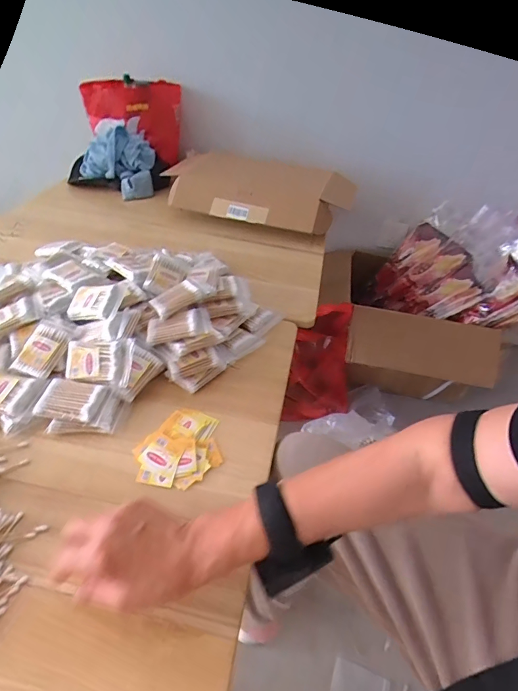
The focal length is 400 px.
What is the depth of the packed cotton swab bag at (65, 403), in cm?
52.1
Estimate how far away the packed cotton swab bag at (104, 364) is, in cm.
54.8
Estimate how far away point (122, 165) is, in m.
1.045
